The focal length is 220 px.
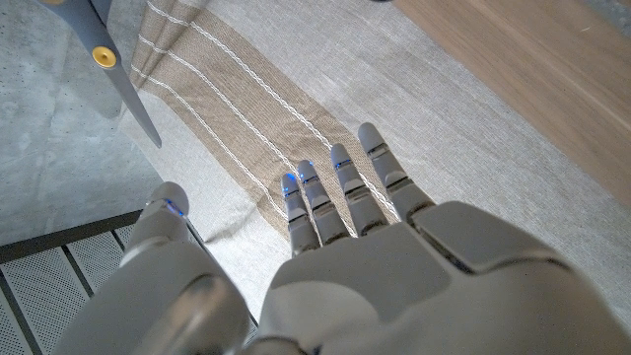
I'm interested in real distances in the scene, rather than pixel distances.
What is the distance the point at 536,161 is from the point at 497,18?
0.264 m

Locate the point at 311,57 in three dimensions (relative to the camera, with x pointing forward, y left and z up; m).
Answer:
(0.528, 0.001, 0.277)

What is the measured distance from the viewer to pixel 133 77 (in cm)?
81.4

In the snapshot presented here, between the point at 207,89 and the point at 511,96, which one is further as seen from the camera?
the point at 207,89

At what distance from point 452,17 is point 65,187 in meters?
1.481

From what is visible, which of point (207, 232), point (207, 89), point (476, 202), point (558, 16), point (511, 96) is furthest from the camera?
point (207, 232)

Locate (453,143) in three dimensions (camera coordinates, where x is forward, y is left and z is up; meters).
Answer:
(0.432, -0.279, 0.071)

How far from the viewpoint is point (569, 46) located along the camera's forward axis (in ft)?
0.695

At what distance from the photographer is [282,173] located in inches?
23.57

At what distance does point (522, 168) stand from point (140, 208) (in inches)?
73.02

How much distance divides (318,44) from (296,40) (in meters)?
0.062

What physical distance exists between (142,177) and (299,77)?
119.3cm

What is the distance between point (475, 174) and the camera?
16.63 inches

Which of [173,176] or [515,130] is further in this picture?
[173,176]

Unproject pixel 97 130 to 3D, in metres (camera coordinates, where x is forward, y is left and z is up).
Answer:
(0.894, 0.874, 0.195)

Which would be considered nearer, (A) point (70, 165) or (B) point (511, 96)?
(B) point (511, 96)

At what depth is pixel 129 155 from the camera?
1092 millimetres

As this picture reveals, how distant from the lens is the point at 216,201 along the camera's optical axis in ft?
2.354

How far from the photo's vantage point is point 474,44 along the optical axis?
13.04 inches

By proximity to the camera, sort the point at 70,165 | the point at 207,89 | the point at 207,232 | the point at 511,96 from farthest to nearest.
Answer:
the point at 70,165
the point at 207,232
the point at 207,89
the point at 511,96

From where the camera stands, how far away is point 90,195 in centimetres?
110.0

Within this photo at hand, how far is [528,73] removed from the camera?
28.6 centimetres

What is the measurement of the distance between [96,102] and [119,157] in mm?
312
